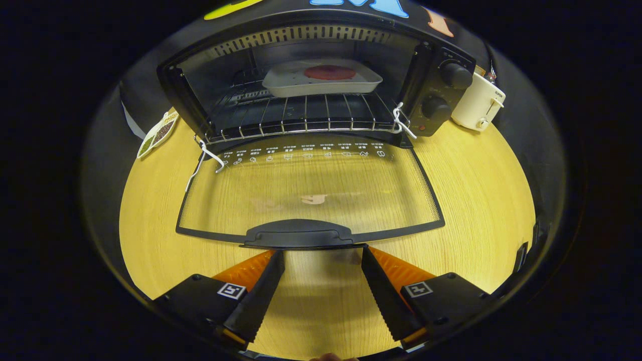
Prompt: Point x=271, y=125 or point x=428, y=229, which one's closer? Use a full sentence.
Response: For point x=428, y=229 versus point x=271, y=125, closer to the camera is point x=428, y=229.

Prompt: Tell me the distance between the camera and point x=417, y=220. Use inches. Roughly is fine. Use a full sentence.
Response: The z-distance from the camera to point x=417, y=220 is 6 inches.

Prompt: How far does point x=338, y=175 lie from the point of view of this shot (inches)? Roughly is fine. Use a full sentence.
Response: The picture puts point x=338, y=175 at a depth of 8 inches.

